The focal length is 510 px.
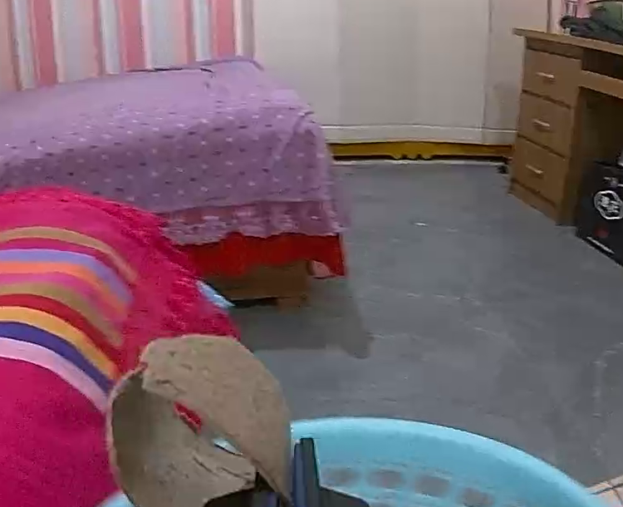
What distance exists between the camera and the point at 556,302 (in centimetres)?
131.1

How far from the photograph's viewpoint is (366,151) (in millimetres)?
2527

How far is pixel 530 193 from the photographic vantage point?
2.017m

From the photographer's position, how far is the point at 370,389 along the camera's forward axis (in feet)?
3.272

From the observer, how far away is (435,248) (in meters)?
1.603

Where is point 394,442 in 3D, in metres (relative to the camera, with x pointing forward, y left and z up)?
(0.223, -0.039, -0.086)

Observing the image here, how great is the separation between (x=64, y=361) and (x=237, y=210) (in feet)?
2.590

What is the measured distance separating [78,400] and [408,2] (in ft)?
8.026

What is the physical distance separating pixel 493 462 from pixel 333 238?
90.6cm

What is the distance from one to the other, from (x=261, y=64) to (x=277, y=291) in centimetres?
142.2

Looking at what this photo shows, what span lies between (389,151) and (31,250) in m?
2.311

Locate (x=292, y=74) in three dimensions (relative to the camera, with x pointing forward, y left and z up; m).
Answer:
(2.303, 0.079, 0.842)

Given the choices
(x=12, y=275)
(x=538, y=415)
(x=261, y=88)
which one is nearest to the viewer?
(x=12, y=275)

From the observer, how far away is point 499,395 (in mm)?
973

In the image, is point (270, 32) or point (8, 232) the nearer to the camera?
point (8, 232)

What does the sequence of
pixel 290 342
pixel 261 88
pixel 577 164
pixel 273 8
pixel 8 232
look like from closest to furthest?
pixel 8 232, pixel 290 342, pixel 261 88, pixel 577 164, pixel 273 8

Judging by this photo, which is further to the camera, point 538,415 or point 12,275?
point 538,415

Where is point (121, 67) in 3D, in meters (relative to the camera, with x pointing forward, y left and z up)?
(2.667, 1.061, 1.093)

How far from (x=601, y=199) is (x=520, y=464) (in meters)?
1.738

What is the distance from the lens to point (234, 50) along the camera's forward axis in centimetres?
276.5

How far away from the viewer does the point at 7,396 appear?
23.5cm

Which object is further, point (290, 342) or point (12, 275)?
point (290, 342)

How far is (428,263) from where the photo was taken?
4.951ft
